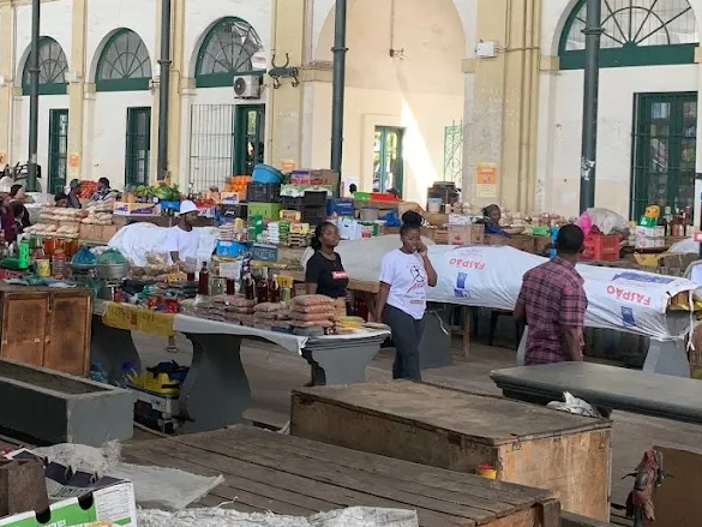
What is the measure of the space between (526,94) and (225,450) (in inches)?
624

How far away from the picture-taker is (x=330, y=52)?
865 inches

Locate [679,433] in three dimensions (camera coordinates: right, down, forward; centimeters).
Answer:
(239, 124, 892)

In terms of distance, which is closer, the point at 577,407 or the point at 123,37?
the point at 577,407

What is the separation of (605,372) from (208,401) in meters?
2.75

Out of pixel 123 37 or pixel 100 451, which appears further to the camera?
pixel 123 37

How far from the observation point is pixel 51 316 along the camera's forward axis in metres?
7.14

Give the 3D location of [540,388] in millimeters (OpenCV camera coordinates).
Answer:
(922, 610, 5887)

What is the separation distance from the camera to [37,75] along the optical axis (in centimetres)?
2339

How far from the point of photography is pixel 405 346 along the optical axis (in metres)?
7.96

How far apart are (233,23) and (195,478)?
2109 centimetres

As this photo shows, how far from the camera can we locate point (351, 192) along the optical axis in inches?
769

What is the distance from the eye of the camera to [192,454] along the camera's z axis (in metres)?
3.70

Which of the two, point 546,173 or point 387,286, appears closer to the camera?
point 387,286

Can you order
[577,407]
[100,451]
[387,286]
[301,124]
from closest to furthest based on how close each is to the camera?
[100,451], [577,407], [387,286], [301,124]

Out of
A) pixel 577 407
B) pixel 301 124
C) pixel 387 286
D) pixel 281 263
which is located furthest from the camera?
pixel 301 124

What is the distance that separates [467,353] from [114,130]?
15.3 metres

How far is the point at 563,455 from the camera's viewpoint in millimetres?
4022

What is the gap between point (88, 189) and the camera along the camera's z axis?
1972 centimetres

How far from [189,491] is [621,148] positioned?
1608 cm

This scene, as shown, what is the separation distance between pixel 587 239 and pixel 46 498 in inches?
413

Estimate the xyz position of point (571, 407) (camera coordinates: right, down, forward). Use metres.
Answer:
(0.94, 0.62, 5.19)

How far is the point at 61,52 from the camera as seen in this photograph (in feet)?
88.1
